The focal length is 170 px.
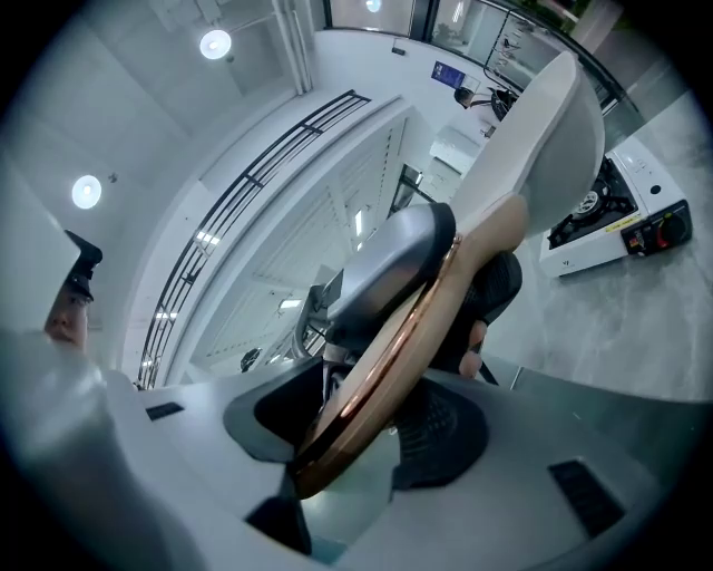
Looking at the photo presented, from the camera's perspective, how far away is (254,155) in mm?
1924

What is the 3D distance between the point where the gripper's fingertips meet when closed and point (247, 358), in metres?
2.14

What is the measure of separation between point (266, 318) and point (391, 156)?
14.095ft

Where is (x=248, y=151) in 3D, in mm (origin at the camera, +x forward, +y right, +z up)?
(1954, -1697, 2023)

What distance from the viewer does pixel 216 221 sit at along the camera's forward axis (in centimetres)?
180.3

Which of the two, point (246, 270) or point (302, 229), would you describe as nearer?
point (246, 270)

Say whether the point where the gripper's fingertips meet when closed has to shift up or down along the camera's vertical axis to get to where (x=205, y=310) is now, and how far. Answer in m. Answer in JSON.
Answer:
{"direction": "down", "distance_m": 0.288}

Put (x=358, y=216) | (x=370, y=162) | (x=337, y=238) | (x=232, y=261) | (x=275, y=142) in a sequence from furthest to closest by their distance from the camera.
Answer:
(x=337, y=238), (x=358, y=216), (x=370, y=162), (x=275, y=142), (x=232, y=261)

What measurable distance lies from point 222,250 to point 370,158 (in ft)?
8.87

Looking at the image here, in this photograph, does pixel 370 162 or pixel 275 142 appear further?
pixel 370 162

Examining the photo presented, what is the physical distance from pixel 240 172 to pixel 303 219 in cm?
121.4

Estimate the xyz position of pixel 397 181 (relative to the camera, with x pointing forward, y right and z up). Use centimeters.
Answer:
(364.3, 93.4, 239.8)

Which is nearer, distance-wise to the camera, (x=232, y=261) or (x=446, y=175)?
(x=232, y=261)

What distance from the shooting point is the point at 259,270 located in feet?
7.02

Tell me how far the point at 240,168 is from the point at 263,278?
1686mm

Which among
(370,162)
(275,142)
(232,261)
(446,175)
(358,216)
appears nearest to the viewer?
(232,261)

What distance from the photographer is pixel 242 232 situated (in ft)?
5.09

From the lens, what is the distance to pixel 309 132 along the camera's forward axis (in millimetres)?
1898

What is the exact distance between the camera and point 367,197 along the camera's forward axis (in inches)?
147.31

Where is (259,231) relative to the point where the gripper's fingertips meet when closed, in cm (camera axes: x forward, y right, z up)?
(150.3, -105.1, 58.5)

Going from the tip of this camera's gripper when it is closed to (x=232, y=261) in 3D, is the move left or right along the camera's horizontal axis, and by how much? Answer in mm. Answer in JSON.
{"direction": "left", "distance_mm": 1365}

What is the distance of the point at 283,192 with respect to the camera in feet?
5.35

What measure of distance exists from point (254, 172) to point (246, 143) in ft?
2.91

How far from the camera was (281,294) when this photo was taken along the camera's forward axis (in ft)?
10.74

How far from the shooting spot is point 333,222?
125.37 inches

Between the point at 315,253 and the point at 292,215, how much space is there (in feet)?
5.62

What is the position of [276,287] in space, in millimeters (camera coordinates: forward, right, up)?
(2593, -1328, -97)
